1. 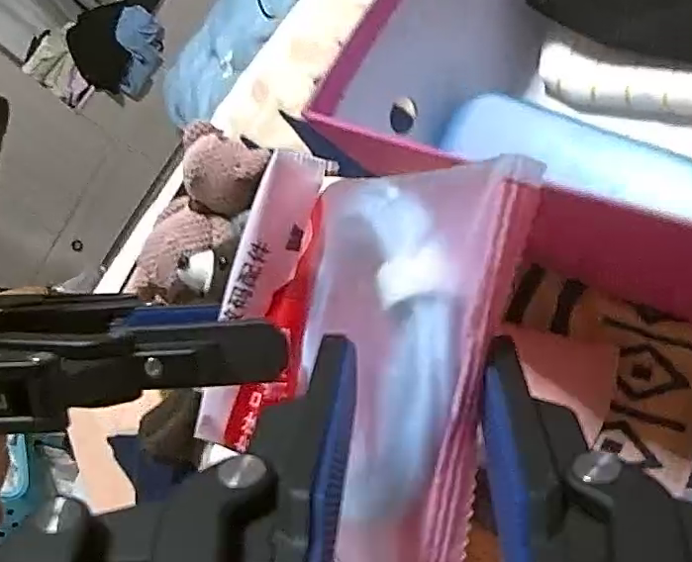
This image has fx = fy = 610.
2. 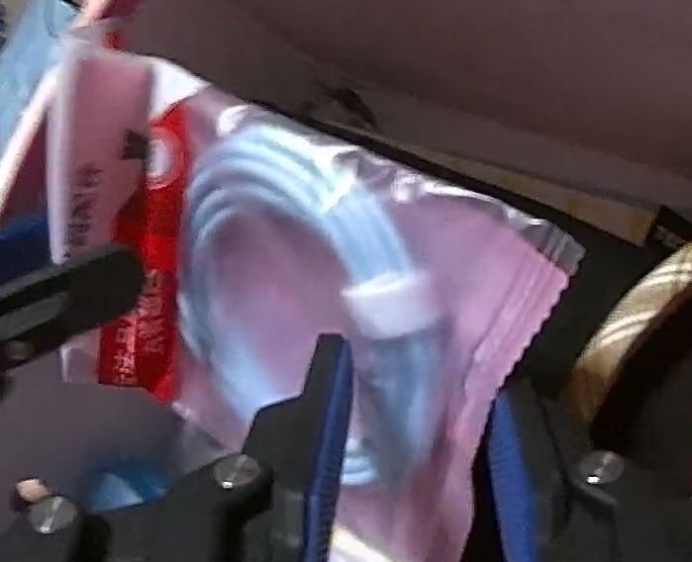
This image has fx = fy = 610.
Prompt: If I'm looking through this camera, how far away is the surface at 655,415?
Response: 13.1 cm

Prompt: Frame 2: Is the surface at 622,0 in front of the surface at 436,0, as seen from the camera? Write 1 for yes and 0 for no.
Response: 1

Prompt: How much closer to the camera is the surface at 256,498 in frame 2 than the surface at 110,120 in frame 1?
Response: 190.8 cm

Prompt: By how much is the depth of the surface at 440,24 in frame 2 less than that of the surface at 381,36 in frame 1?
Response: 13.2 cm

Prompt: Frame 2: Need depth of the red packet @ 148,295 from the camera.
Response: 16.9 cm

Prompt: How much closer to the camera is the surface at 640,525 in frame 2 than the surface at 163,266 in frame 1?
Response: 34.6 cm

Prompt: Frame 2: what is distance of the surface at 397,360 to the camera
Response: 12.5 cm

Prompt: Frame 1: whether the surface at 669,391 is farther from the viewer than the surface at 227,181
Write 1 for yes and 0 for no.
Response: 0

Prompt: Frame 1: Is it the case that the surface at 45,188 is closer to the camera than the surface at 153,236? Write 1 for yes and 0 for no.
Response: 0

